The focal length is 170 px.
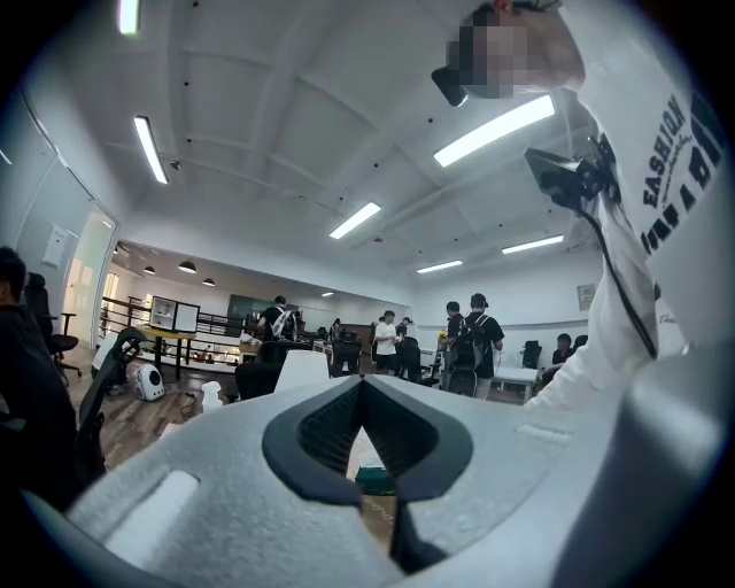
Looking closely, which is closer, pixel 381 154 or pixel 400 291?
pixel 381 154

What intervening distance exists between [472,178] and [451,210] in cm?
77.9

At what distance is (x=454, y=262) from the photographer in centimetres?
369.0

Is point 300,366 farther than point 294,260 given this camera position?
No

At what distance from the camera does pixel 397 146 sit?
199.2 cm

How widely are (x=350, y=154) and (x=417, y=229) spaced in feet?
6.788

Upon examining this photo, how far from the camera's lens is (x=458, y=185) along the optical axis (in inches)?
92.51

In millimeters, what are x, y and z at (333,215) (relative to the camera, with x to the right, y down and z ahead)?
(-670, -1673, 3604)

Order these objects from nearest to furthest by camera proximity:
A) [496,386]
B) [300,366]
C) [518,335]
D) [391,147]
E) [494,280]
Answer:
[300,366] < [391,147] < [496,386] < [518,335] < [494,280]

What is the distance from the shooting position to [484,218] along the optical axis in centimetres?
291.0

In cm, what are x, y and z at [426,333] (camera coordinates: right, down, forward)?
(203.8, 138.5, 539.3)

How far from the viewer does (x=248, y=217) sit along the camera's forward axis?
3103 mm

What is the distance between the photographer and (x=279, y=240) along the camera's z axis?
3.474 m

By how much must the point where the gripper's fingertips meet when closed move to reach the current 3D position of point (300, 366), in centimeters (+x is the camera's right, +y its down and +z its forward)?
(-23.5, 21.7, 45.9)

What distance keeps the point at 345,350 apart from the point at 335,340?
0.238 m

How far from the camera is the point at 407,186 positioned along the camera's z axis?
268.8 cm

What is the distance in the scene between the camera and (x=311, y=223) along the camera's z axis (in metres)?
3.903

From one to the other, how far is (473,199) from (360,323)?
15.647ft

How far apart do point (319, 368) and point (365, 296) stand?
13.279 ft

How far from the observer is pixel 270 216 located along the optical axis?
3.386 m

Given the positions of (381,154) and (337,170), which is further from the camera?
(337,170)

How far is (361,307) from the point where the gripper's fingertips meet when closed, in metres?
5.853

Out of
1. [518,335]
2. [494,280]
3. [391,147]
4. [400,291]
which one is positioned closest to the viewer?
[391,147]

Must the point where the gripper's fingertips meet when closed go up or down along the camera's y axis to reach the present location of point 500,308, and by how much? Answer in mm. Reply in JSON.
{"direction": "down", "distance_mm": 402}

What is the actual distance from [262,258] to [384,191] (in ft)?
8.867

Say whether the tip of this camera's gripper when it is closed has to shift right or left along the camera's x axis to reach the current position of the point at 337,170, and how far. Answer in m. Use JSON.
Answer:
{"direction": "left", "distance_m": 0.460}

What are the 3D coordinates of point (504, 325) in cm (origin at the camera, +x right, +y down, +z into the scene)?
(366.0, 89.6, 375.8)
